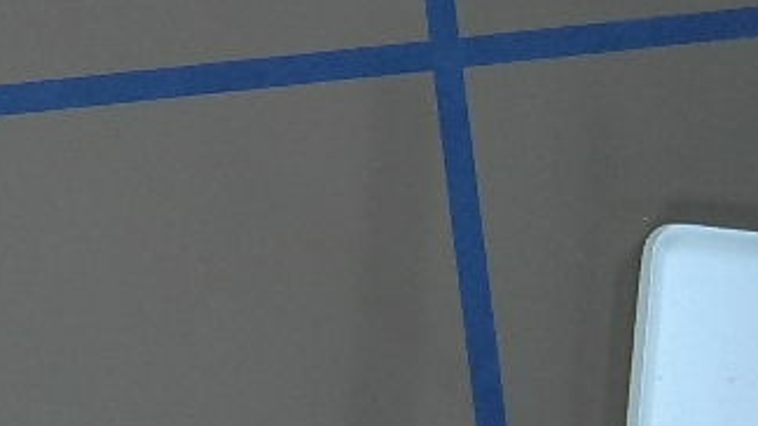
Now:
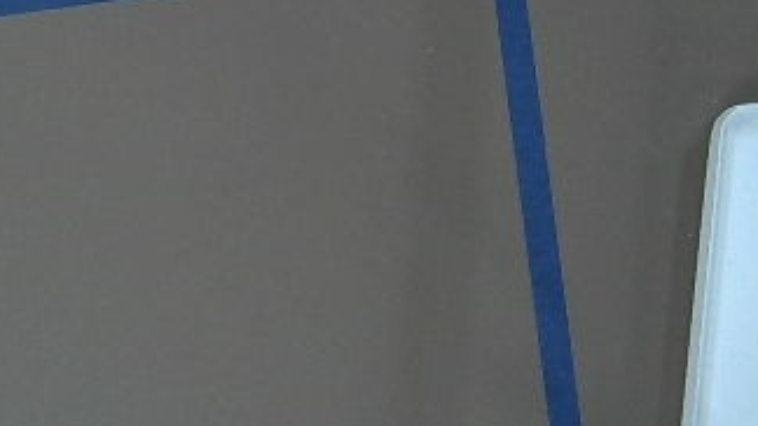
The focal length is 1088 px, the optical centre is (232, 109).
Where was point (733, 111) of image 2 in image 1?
[664, 230]
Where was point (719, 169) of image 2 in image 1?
[651, 286]
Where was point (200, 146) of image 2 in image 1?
[146, 257]
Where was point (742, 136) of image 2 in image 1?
[673, 255]
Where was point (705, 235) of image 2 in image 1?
[638, 350]
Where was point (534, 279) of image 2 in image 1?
[475, 394]
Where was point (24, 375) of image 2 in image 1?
out of view
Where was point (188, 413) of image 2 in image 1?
out of view
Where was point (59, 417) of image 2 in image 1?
out of view
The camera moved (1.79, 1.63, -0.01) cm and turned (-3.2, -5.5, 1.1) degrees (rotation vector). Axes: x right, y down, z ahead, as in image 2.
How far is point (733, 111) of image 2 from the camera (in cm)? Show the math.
In image 1: (664, 230)
Lens distortion: small
Without the rotation = (664, 230) rotated by (3.2, 5.5, -1.1) degrees = (790, 163)
Disparity in x = 790 − 733 = 57 px
Pixels from centre = 790 − 232 = 558 px
Depth = (focal length × move right − pixels from centre × move ahead) / disparity = (1088 × 1.79 − 558 × (-0.01)) / 57 = (1947.52 − (-5.58)) / 57 = 1953.1 / 57 = 34.3 cm
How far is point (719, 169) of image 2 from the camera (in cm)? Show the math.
In image 1: (651, 286)
Lens distortion: small
Without the rotation = (651, 286) rotated by (3.2, 5.5, -1.1) degrees = (775, 221)
Disparity in x = 775 − 719 = 56 px
Pixels from centre = 775 − 232 = 543 px
Depth = (focal length × move right − pixels from centre × move ahead) / disparity = (1088 × 1.79 − 543 × (-0.01)) / 56 = (1947.52 − (-5.43)) / 56 = 1952.95 / 56 = 34.9 cm
